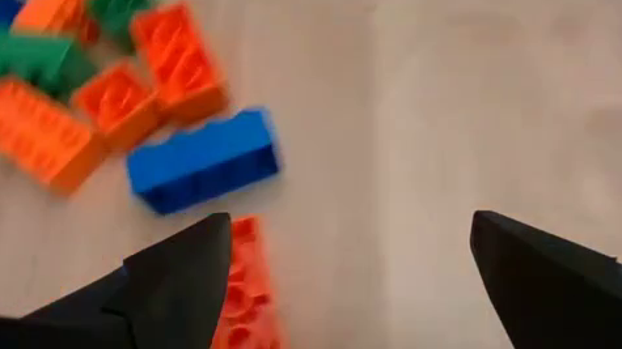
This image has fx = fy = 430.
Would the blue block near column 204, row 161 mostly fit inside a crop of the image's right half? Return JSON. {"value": "no"}
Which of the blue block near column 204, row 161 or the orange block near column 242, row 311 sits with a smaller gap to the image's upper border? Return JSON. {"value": "the blue block"}
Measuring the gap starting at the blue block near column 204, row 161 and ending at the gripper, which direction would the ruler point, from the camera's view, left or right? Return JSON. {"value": "right"}
